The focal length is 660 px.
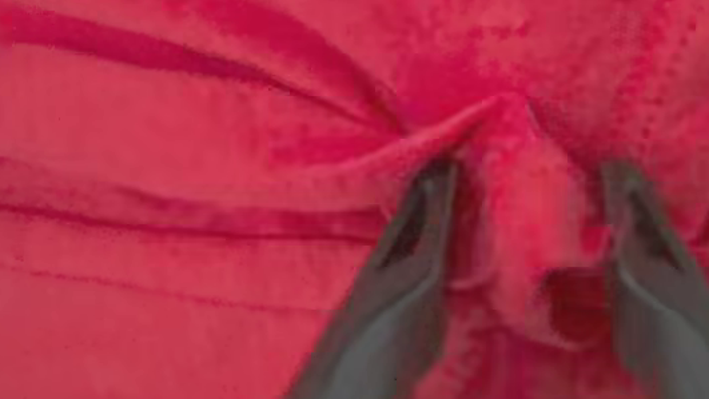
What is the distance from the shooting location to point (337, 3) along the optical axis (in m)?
0.108

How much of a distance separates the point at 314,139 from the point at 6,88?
0.057 m

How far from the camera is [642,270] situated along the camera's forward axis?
0.080m

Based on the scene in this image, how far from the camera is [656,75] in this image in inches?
3.66

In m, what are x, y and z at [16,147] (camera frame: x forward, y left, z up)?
(0.129, 0.057, 0.009)

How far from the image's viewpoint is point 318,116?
0.114 m

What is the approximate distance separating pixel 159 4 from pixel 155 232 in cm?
4.0

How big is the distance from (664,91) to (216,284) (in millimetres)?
82

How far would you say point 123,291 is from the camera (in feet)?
0.428

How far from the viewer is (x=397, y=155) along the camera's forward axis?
0.346 feet

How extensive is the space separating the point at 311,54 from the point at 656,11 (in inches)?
2.21

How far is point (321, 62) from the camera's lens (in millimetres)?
112

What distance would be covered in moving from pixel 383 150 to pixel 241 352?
0.144ft

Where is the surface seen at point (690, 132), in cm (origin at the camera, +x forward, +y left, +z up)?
(9.3, -5.2, 1.0)

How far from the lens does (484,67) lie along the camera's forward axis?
102 millimetres

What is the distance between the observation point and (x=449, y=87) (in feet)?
0.342

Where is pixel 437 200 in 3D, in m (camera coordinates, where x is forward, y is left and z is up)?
(0.099, -0.012, 0.000)

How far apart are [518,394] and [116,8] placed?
92 mm
